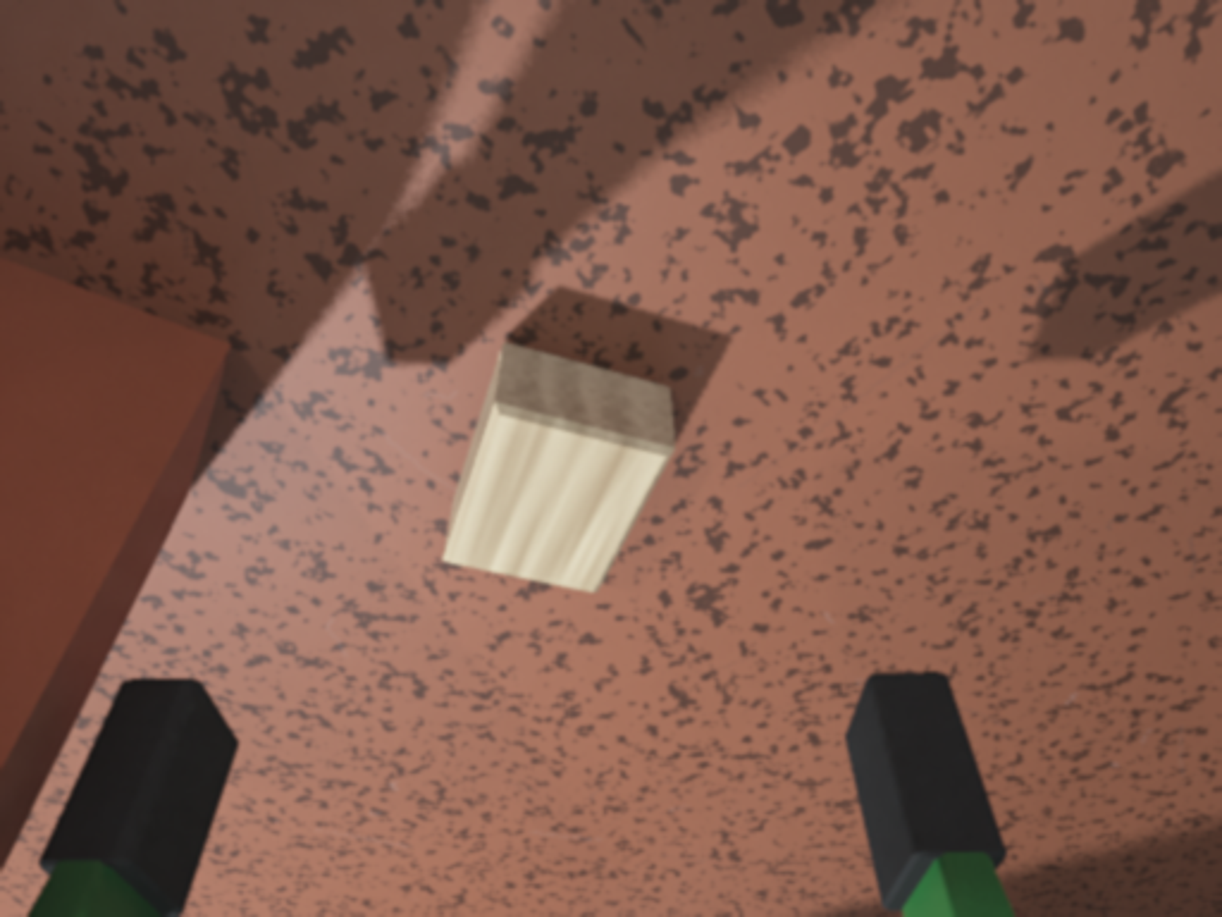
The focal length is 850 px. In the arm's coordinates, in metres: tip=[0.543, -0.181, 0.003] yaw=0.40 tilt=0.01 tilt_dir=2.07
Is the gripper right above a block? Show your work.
Block: pixel (557, 469)
Going straight down, the gripper lands at: (550, 525)
Offset right in the picture ≈ 0.001 m
Offset up in the picture ≈ 0.014 m
Picture right, in the arm's axes = (cos(yaw), sin(yaw)) = (cos(0.40), sin(0.40)) = (0.921, 0.389)
Picture up, in the arm's axes = (-sin(yaw), cos(yaw)) = (-0.389, 0.921)
Move = offset right × picture right + offset up × picture up = 0.001 × (0.921, 0.389) + 0.014 × (-0.389, 0.921) = (-0.005, 0.013) m
Goal = tip + move = (0.543, -0.181) + (-0.005, 0.013) = (0.538, -0.168) m
Length of the move = √((-0.005)² + 0.013²) = 0.014 m
Lined up (within 0.02 m)? 0.014 < 0.02, so yes
